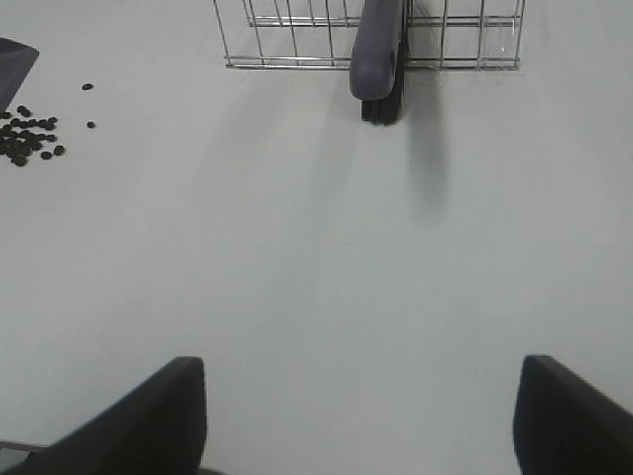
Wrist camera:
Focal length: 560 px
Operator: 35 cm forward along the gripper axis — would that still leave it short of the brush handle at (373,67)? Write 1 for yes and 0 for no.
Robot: 0
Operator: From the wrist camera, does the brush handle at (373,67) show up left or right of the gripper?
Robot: right
